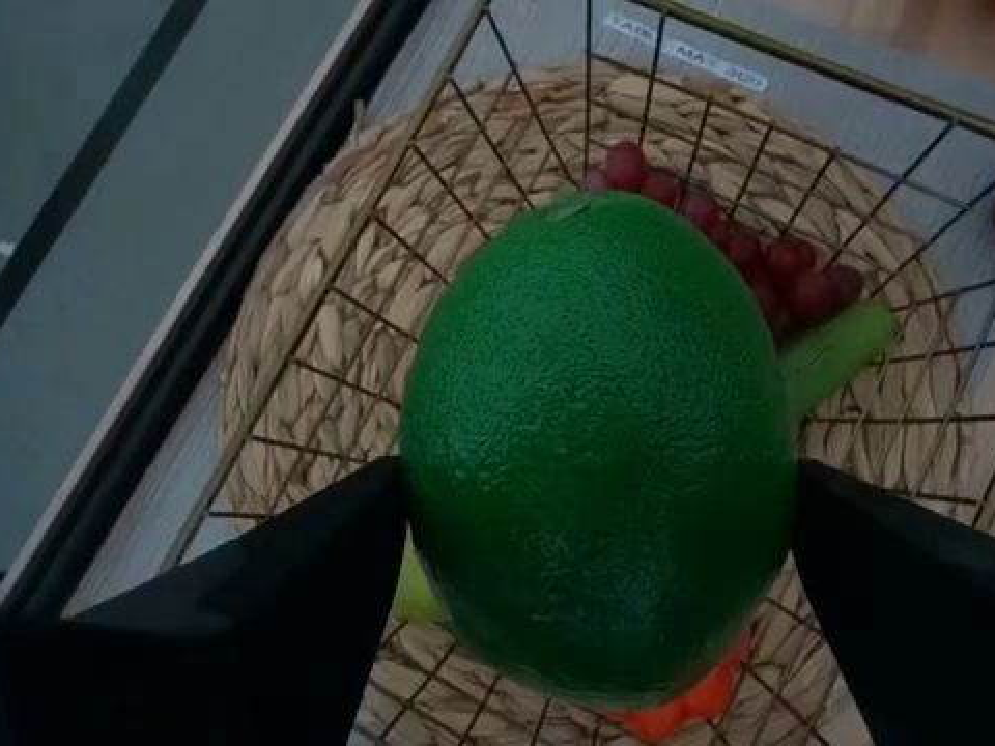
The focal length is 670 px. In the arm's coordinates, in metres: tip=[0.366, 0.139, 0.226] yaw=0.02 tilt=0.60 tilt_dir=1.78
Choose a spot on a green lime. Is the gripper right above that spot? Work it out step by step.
Green lime: at (593, 477)
Where the gripper would land: (607, 496)
Gap right in the image ≈ 0.000 m
Gap up in the image ≈ 0.001 m
Image right, in the arm's axes = (cos(yaw), sin(yaw)) = (cos(0.02), sin(0.02)) = (1.000, 0.020)
Image up, in the arm's axes = (-sin(yaw), cos(yaw)) = (-0.020, 1.000)
Move = gap right × image right + gap up × image up = 0.000 × (1.000, 0.020) + 0.001 × (-0.020, 1.000) = (0.000, 0.001) m
Target = tip + move = (0.366, 0.139) + (0.000, 0.001) = (0.366, 0.140) m
Length of the move = √(0.000² + 0.001²) = 0.001 m
Lined up (within 0.02 m)? 0.001 < 0.02, so yes
